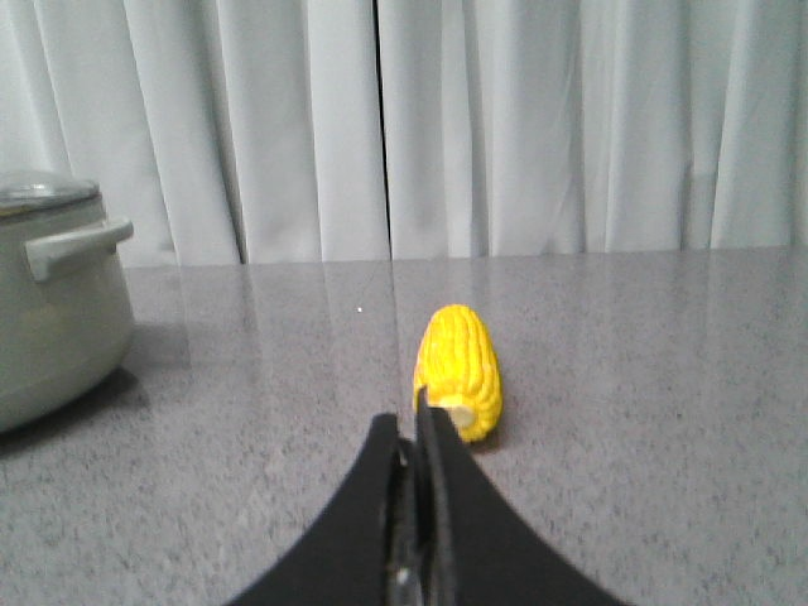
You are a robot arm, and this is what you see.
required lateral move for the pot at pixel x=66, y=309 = left
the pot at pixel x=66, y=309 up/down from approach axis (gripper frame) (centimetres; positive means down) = 8.1
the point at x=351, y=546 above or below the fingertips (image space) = below
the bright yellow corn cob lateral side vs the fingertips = right
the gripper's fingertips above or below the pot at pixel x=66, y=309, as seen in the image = below
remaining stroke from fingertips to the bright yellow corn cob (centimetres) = 21.4
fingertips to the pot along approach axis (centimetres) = 26.7
